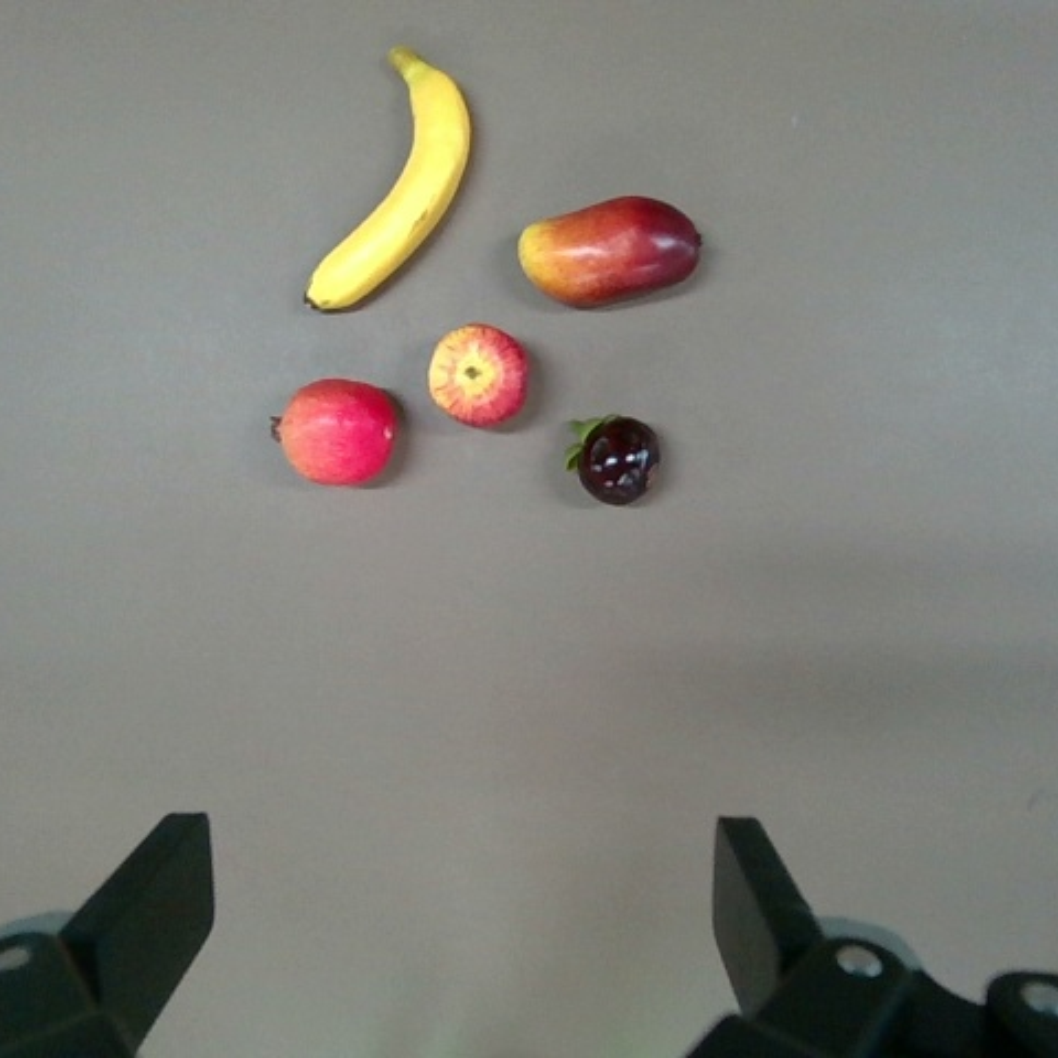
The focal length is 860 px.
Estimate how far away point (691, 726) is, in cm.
65.1
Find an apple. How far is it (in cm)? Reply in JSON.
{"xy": [477, 375], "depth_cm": 56.8}
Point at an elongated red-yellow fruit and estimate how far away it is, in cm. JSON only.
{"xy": [624, 247], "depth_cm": 55.9}
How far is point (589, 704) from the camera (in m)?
0.655
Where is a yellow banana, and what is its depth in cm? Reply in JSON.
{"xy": [413, 208], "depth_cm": 58.5}
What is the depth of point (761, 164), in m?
0.599
